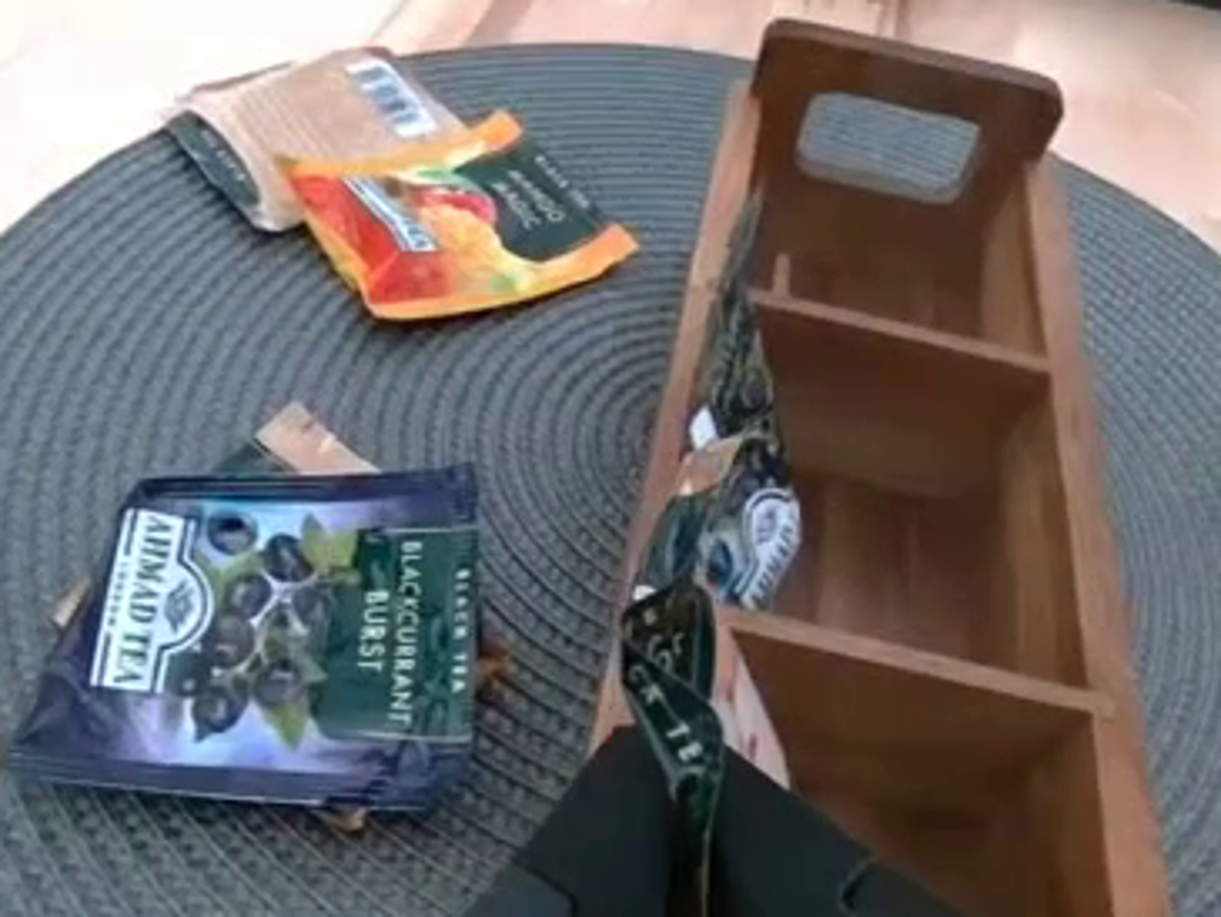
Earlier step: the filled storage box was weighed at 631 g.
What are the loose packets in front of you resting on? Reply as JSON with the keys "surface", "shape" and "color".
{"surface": "woven placemat", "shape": "round", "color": "grey"}
How far into the scene is the tray at column 988, row 553, counting from the camera, in mm? A rough figure will do. Number only.
216
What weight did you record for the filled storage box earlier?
The filled storage box weighed 631 g.
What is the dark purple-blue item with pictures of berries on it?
A blackcurrant tea sachet
More than 50 mm wide: is that true of the dark blue sachet at column 265, row 630? Answer yes or no.
yes
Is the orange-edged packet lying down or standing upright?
The orange-edged packet is lying down.
